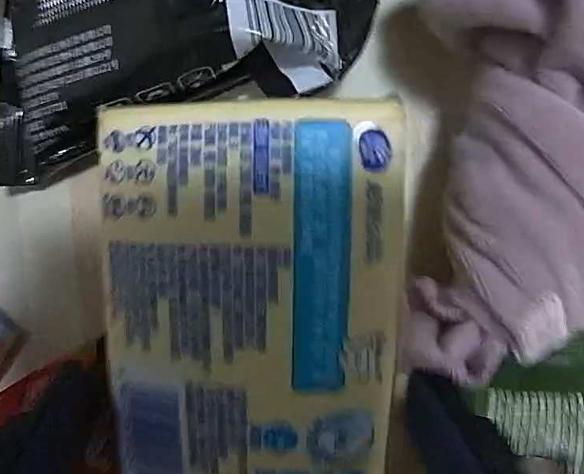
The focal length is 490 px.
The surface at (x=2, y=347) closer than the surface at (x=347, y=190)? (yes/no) no
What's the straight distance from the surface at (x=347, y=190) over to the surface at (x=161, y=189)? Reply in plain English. roughly 3.1 cm
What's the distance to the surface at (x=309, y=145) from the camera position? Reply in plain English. Looks like 7.7 cm.
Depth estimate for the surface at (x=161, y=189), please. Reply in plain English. I'd estimate 8.0 cm.
